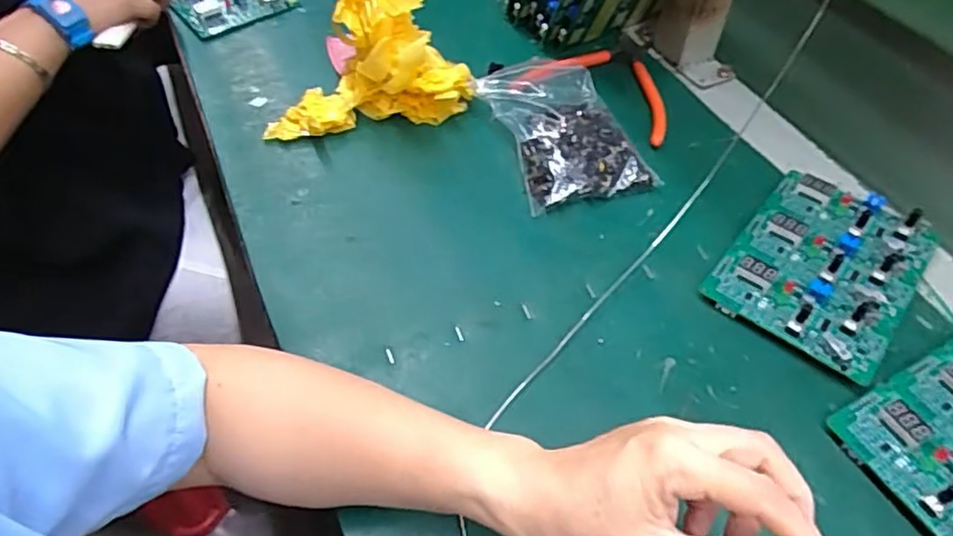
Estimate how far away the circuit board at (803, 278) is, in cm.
43.8
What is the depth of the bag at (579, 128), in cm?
52.2
